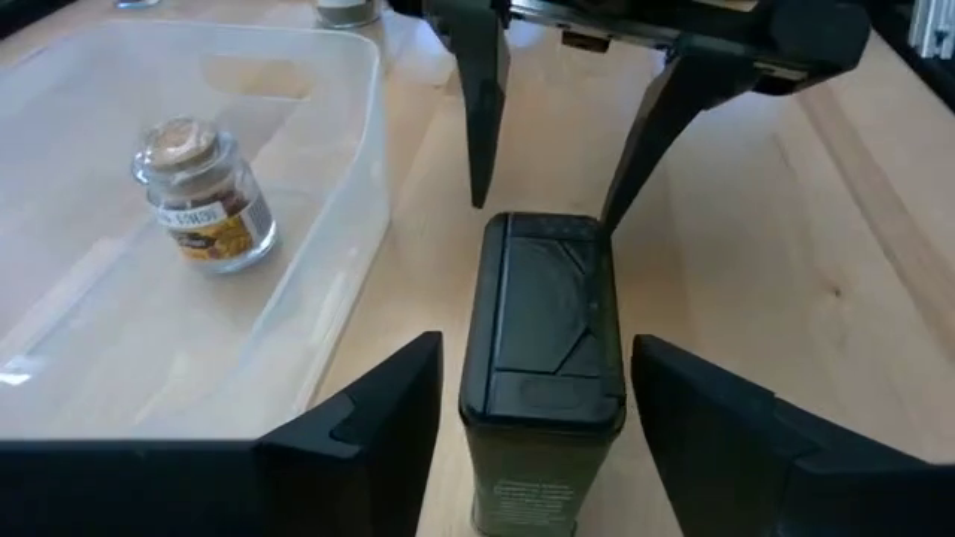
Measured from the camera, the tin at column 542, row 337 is 9.7cm away.
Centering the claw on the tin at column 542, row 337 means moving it 0.2cm to the right and 1.0cm up.
